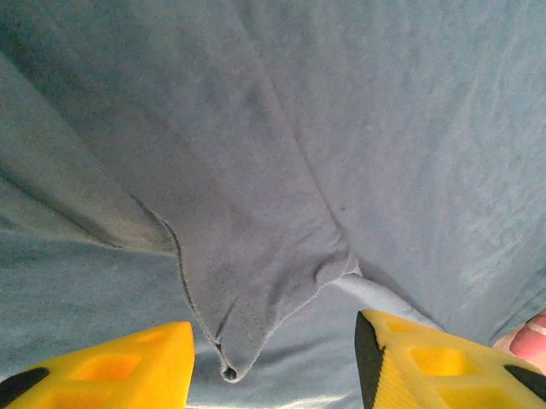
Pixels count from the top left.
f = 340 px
What's the camera's distance to the spot at pixel [500, 162] (cm)? A rough figure will do. Tell me briefly.
Somewhere near 24 centimetres.
Estimate the camera's range to the spot at pixel [310, 147]. Use cm. A rough figure will do. Tell me briefly.
Maybe 15 centimetres.
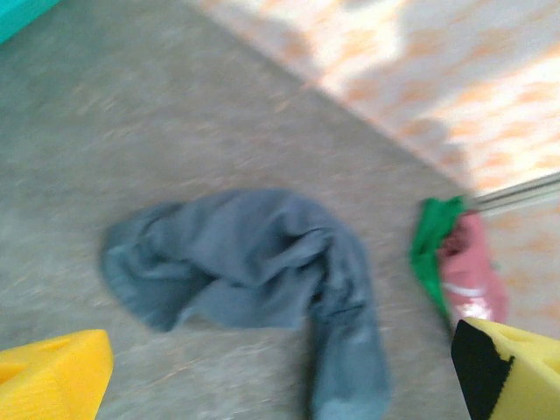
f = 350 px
What's the camera's distance to the spot at pixel [31, 328] (cm)? A rough figure will do. Tell me briefly.
Somewhere near 28 centimetres.
Estimate the camera's range to the spot at pixel [410, 259]. Use cm. A rough figure will do. Tell me briefly.
Maybe 60 centimetres.
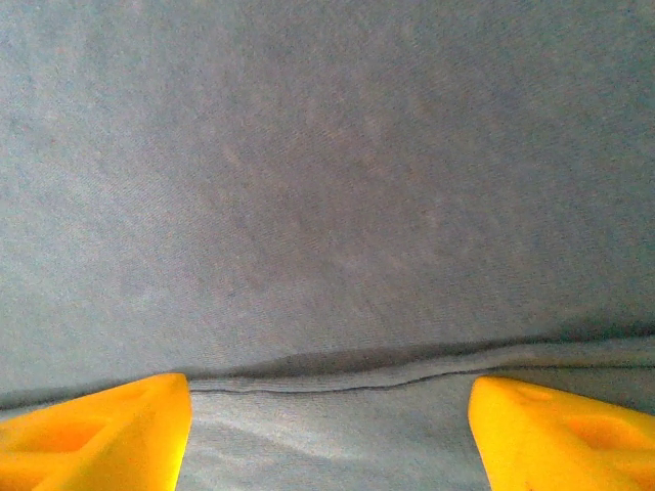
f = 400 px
What's the camera's distance to the spot at pixel [159, 149] (cm)? A rough figure will do. Tell me briefly.
Somewhere near 11 centimetres.
Estimate the camera's range to the spot at pixel [591, 214]. Use cm. A rough figure will do. Tell me briefly.
Maybe 7 centimetres.
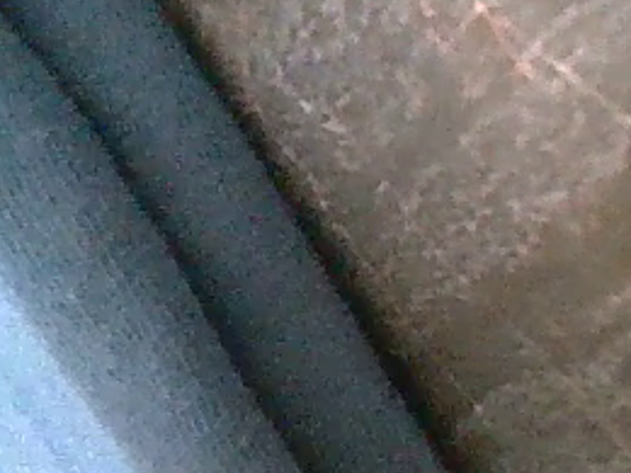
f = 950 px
What's the camera's distance to the spot at pixel [319, 115] (cm)? A rough figure will do. Tell me briefly.
Somewhere near 7 centimetres.
Estimate the camera's range to the spot at pixel [270, 221]. Use cm. A rough figure will do. Tell me briefly.
Maybe 8 centimetres.
